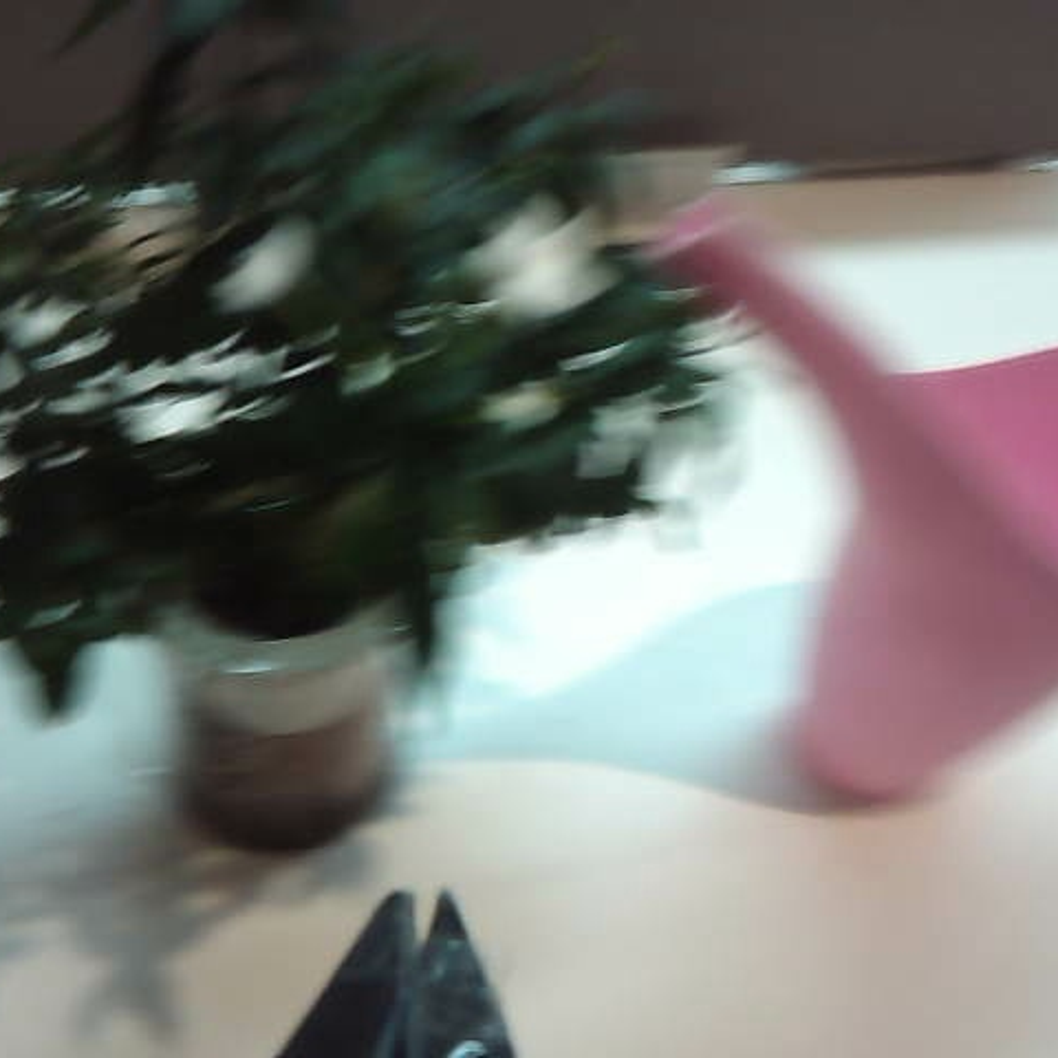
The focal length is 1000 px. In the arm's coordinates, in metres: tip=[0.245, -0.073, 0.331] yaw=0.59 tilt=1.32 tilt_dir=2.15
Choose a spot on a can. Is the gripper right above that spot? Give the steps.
Can: pixel (988, 576)
Spot straight below the gripper: below the picture
Offset right in the picture ≈ 0.166 m
Offset up in the picture ≈ 0.184 m
Picture right, in the arm's axes = (cos(yaw), sin(yaw)) = (cos(0.59), sin(0.59)) = (0.831, 0.556)
Picture up, in the arm's axes = (-sin(yaw), cos(yaw)) = (-0.556, 0.831)
Move = offset right * picture right + offset up * picture up = 0.166 * (0.831, 0.556) + 0.184 * (-0.556, 0.831) = (0.036, 0.245) m
Target = tip + move = (0.245, -0.073) + (0.036, 0.245) = (0.281, 0.172) m
Length of the move = sqrt(0.036^2 + 0.245^2) = 0.248 m
Lined up (within 0.02 m)? 0.248 >= 0.02, so no
